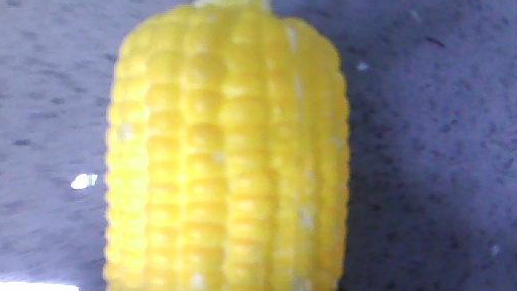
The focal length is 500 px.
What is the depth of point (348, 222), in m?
0.161
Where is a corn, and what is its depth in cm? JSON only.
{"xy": [228, 151], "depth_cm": 8.6}
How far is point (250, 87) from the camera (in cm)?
8.8
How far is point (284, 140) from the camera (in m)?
0.088
